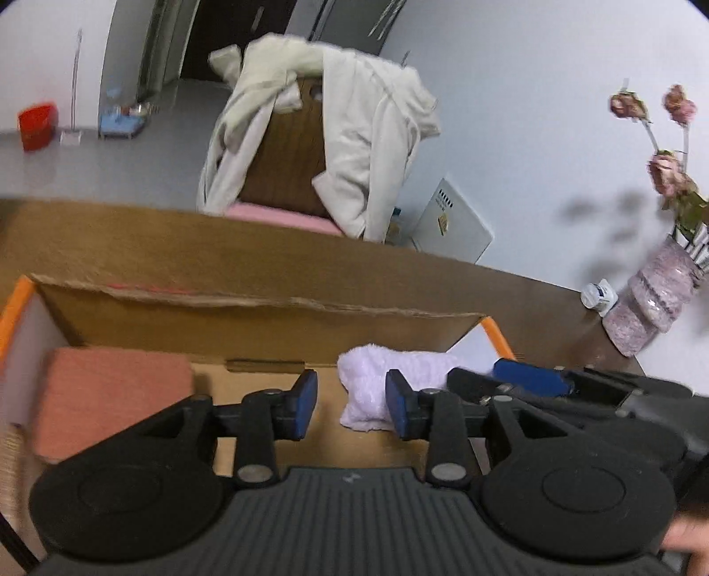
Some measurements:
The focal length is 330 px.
The spot at <494, 289> lies at roughly 43.9 cm from the camera.
The difference in camera distance, the spot at <214, 26> minus the spot at <98, 221>, is 246.0 cm.
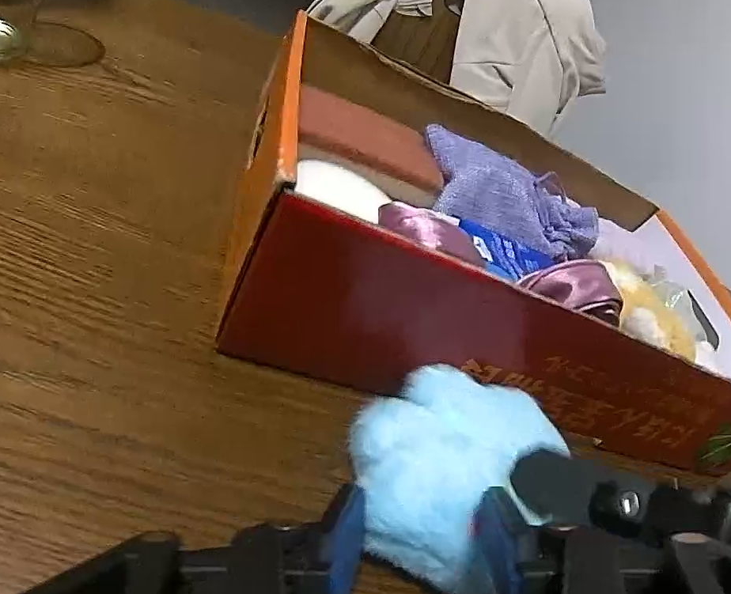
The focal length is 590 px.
The spot at <135, 330> lies at roughly 19.3 cm from the camera.
The difference in camera distance, the spot at <587, 365> minus the spot at <107, 316>, is 3.1 cm.
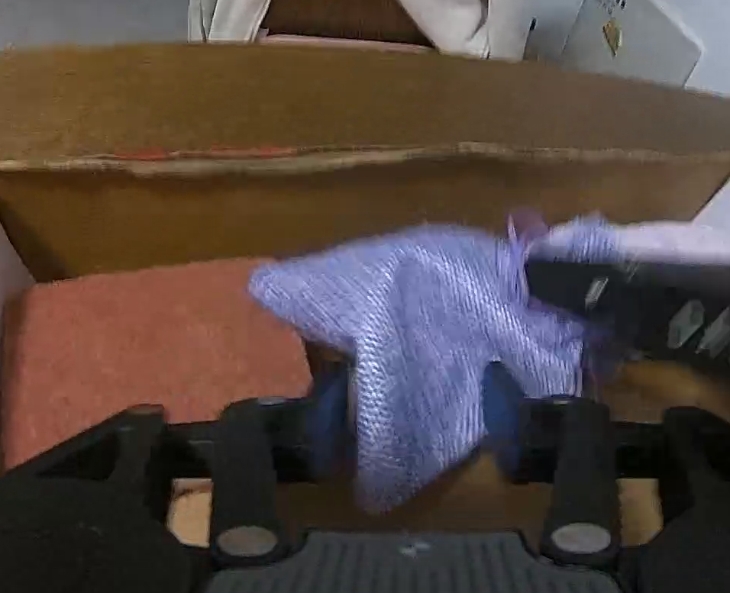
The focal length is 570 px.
The spot at <134, 375> lies at roughly 16.1 cm from the camera.
The difference in camera distance, the spot at <377, 25> minus the spot at <33, 209>, is 63.5 cm.
